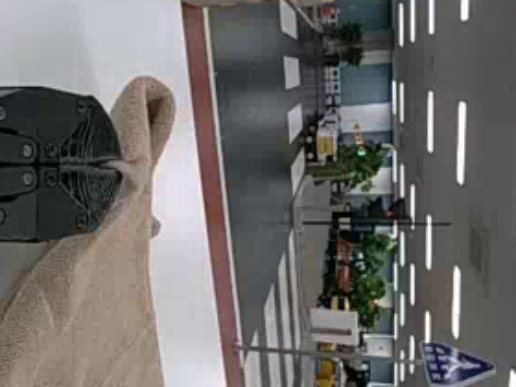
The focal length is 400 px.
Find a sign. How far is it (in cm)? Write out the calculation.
Location: (456, 369)
Edge pixels: (424, 364), (492, 364)
Size in the image = 492 − 424 = 68 px
True size ≈ 48.4 cm
Distance from the camera = focal length × true size ÷ size in the image = 400 × 48.4 ÷ 68 = 284.7 cm
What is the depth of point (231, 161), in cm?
359.7
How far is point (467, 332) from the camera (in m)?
6.059
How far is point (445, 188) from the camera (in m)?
7.263
